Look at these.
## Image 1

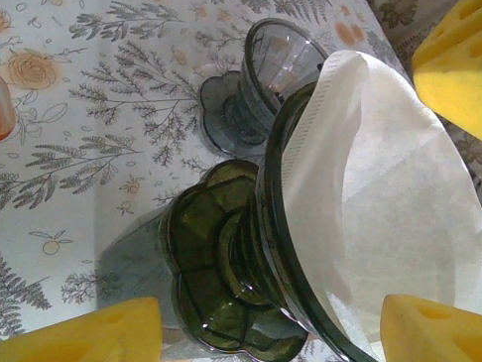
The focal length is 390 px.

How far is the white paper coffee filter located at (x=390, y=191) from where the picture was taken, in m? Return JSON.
{"result_m": 0.162}

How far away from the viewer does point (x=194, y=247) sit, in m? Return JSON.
{"result_m": 0.167}

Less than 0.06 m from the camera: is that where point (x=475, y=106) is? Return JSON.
{"result": false}

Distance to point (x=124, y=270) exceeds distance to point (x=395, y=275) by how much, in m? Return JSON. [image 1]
{"result_m": 0.093}

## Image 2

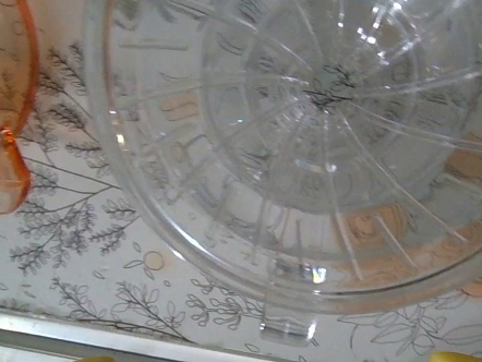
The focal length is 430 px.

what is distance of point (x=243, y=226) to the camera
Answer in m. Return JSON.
{"result_m": 0.179}

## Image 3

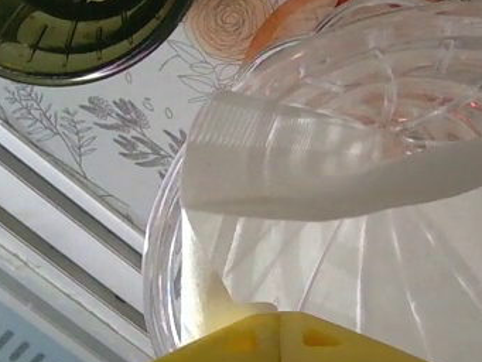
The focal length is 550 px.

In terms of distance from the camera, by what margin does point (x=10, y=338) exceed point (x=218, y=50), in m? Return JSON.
{"result_m": 0.081}

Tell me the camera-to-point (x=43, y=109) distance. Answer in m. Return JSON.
{"result_m": 0.271}

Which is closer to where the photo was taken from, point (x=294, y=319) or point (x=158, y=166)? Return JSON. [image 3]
{"result": "point (x=294, y=319)"}

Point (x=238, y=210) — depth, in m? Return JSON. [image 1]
{"result_m": 0.184}

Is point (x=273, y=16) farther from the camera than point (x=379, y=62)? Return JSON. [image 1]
{"result": true}

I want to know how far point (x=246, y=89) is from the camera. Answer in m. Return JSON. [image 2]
{"result_m": 0.170}

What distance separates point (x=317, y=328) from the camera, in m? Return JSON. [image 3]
{"result_m": 0.086}

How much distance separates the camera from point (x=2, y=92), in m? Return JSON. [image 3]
{"result_m": 0.271}

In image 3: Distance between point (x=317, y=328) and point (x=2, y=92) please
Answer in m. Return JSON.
{"result_m": 0.234}

